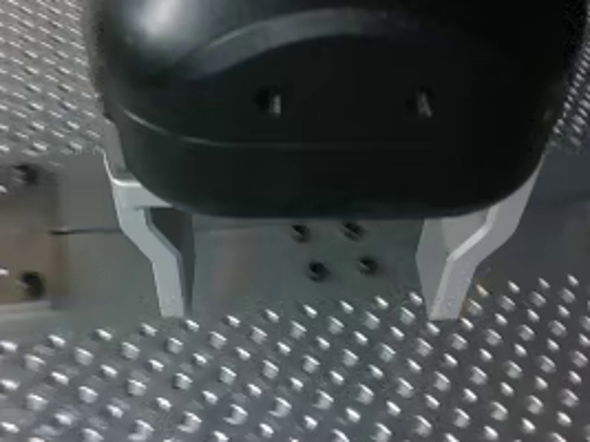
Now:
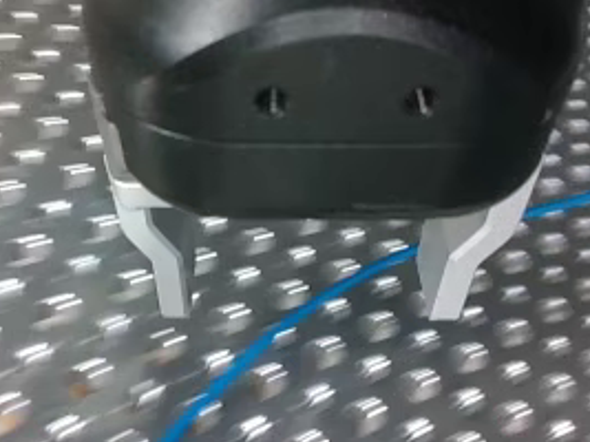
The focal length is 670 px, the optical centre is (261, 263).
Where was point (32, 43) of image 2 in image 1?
[349, 403]
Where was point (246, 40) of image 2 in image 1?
moved
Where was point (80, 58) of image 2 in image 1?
[383, 420]
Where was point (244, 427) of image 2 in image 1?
out of view
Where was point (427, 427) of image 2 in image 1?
out of view
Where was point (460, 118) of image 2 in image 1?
on the gripper
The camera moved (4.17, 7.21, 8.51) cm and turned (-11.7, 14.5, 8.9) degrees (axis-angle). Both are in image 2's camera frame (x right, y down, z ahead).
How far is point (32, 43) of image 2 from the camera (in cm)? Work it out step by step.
Same point in image 1: (349, 403)
Lens distortion: small
With the camera's turn undone = (349, 403) rotated by (11.7, -14.5, -8.9) degrees = (188, 262)
Disparity in y = 262 - 43 = 219 px
Pixels from centre = 262 - 263 = -1 px
Depth = (focal length * move down - pixels from centre * move ahead) / disparity = (670 * 7.21 - (-1) * 8.51) / 219 = (4830.7 - (-8.51)) / 219 = 4839.21 / 219 = 22.1 cm
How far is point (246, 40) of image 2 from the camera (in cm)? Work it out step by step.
Same point in image 1: it moved, so can't triangulate
Depth by eye ≈ 7.5 cm
